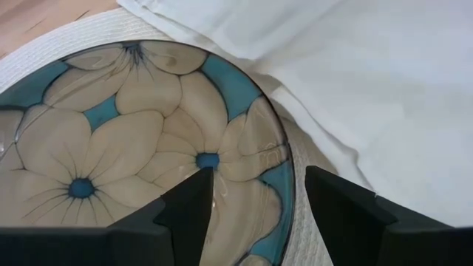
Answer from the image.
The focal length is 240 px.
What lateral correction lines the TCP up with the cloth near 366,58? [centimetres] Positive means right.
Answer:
10.1
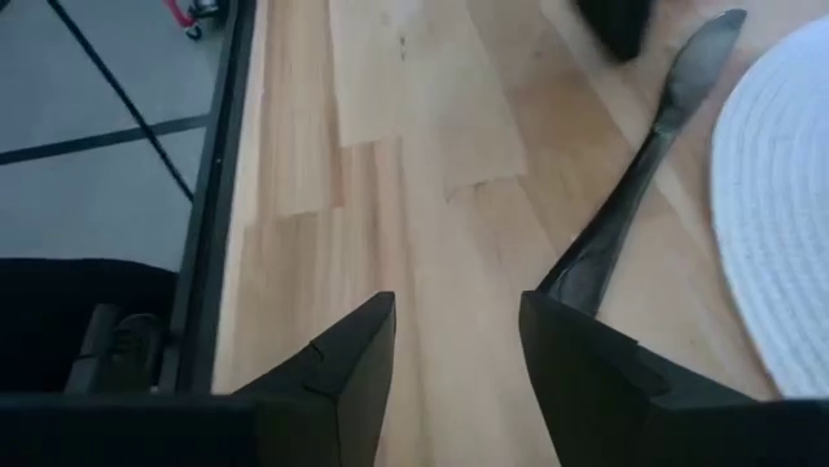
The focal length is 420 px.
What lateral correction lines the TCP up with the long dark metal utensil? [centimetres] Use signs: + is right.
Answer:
4.7
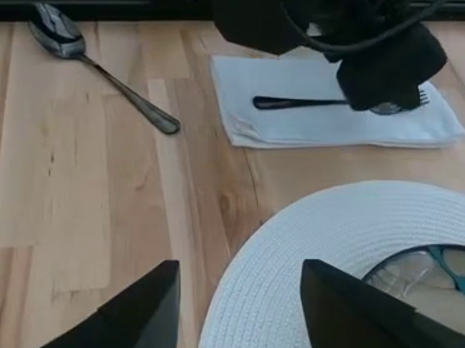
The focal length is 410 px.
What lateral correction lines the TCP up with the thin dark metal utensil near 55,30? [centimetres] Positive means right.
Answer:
-15.8
